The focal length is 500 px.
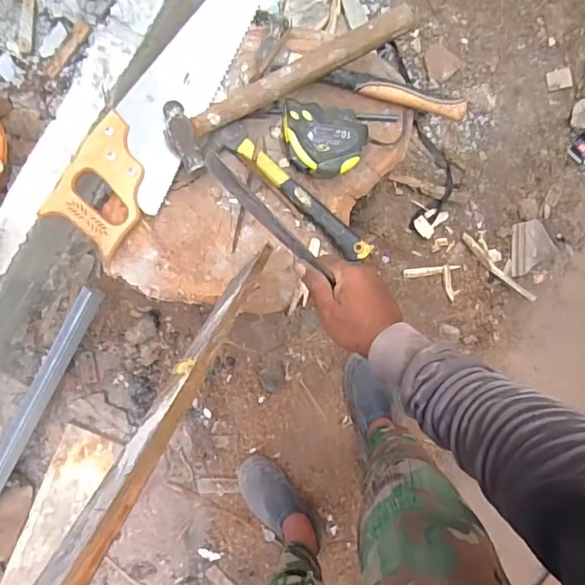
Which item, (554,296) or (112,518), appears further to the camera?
(554,296)

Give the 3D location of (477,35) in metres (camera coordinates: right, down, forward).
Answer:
(0.450, -0.626, 1.221)

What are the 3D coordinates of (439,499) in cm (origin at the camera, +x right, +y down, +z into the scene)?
(19.0, 26.7, 64.8)

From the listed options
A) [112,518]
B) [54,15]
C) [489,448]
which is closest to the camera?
[112,518]

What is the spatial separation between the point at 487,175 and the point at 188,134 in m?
0.89

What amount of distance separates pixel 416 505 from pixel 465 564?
95 millimetres

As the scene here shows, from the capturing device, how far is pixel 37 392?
3.510ft

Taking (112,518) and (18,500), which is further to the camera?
(18,500)

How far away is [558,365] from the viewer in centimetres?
127.6

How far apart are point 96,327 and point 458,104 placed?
949 mm

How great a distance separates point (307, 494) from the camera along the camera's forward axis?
1.25 metres

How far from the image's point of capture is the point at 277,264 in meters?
0.67

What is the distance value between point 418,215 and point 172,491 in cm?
90.7

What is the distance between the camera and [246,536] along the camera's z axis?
1.24 m

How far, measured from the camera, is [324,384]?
1234 mm

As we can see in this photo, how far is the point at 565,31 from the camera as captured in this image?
48.50 inches

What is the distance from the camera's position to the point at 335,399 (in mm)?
1232

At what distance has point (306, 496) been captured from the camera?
125.1cm

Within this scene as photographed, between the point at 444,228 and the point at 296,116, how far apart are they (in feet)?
2.36

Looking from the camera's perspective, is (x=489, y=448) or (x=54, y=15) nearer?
(x=489, y=448)

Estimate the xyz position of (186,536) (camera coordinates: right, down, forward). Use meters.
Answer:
(-0.261, 0.602, 1.235)

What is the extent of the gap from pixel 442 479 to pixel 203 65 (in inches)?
25.67

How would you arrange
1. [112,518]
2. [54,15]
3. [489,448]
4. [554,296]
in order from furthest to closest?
1. [554,296]
2. [54,15]
3. [489,448]
4. [112,518]
